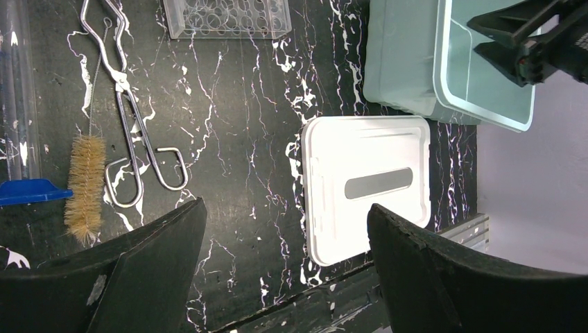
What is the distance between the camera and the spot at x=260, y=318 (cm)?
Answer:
39.3 centimeters, roughly.
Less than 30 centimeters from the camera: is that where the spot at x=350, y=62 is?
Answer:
No
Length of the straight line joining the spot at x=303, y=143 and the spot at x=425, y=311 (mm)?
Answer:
roughly 334 millimeters
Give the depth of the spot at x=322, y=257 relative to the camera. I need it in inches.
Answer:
The camera is 17.0 inches from the spot at x=322, y=257.
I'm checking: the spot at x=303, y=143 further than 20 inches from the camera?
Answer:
No
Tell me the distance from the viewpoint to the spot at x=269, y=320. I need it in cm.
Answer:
Around 40.2 centimeters.
